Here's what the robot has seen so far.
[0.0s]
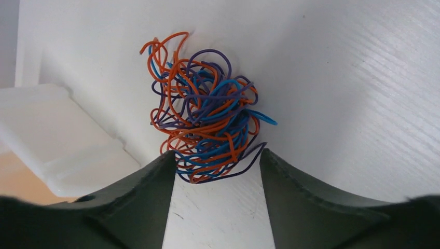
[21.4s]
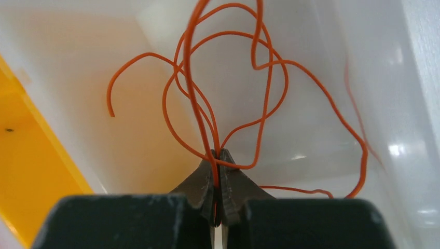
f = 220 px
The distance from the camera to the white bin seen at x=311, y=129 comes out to 13.4cm.
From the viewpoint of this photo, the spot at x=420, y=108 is 11.0cm away.
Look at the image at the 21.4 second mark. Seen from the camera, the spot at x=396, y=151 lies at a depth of 12.1cm.
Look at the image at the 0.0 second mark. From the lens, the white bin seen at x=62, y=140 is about 20.8cm away.
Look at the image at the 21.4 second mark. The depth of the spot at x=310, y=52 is 12.0cm.
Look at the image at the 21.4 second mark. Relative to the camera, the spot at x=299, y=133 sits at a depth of 13.8cm.
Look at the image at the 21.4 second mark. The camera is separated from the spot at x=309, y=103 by 13.0cm.
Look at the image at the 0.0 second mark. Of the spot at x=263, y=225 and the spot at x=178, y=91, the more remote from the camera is the spot at x=263, y=225.
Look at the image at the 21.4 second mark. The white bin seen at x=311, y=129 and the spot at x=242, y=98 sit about 4.7cm from each other.
